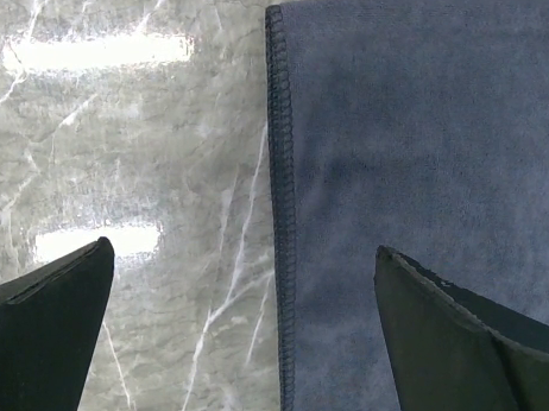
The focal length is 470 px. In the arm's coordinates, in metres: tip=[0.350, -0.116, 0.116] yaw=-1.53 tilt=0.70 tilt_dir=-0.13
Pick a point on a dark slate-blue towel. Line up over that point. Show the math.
Dark slate-blue towel: pixel (456, 127)
Spot straight below the gripper: (224, 194)
Error right in the image ≈ 0.129 m
Error up in the image ≈ 0.037 m
Image right, in the arm's axes = (cos(yaw), sin(yaw)) = (cos(-1.53), sin(-1.53)) = (0.041, -0.999)
Image up, in the arm's axes = (-sin(yaw), cos(yaw)) = (0.999, 0.041)
Move = error right × image right + error up × image up = 0.129 × (0.041, -0.999) + 0.037 × (0.999, 0.041) = (0.042, -0.127) m
Target = tip + move = (0.350, -0.116) + (0.042, -0.127) = (0.392, -0.243) m
Distance to move = √(0.042² + (-0.127)²) = 0.134 m
Lined up before moving (within 0.02 m)? 0.134 ≥ 0.02, so no
